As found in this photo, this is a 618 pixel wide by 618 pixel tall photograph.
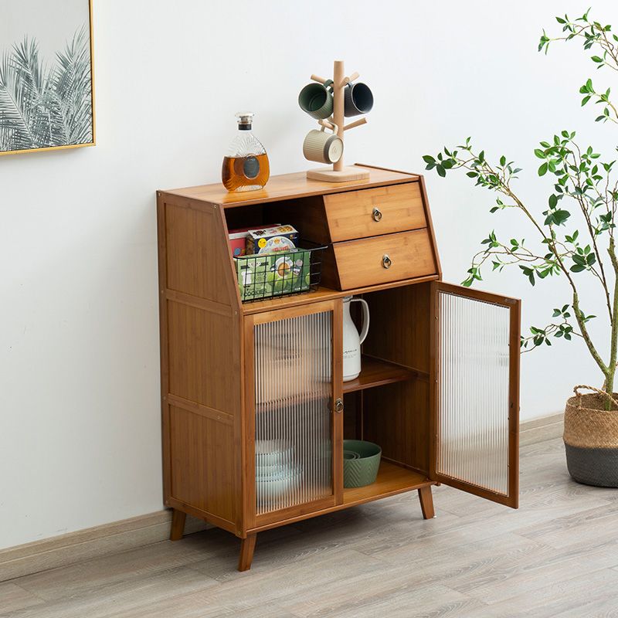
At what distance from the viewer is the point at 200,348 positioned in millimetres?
4509

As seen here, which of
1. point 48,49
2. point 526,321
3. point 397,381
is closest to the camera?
point 48,49

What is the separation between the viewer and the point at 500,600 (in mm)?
4269

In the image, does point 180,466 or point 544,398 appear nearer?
point 180,466

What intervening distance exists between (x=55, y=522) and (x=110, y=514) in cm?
20

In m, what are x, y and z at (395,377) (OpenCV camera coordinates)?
(0.25, 0.20, 4.96)

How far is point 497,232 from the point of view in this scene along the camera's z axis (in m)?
5.78

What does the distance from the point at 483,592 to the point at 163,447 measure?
1016 mm

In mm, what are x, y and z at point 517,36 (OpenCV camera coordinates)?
(675, -882, 5614)

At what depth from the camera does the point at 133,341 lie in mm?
4645

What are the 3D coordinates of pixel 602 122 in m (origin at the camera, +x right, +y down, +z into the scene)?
(1.04, -0.66, 6.11)

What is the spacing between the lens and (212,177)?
474 cm

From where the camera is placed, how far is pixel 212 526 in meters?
4.99

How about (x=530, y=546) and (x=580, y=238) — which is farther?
(x=580, y=238)

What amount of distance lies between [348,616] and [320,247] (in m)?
0.97

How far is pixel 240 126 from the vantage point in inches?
178

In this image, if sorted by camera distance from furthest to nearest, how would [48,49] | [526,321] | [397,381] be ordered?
[526,321] → [397,381] → [48,49]

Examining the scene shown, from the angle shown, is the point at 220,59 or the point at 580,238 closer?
the point at 220,59

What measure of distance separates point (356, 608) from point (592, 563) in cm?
74

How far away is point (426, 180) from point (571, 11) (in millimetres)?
860

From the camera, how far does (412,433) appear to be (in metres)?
5.09

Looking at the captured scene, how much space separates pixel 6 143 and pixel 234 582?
126 cm

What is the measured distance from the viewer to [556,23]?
5726 millimetres
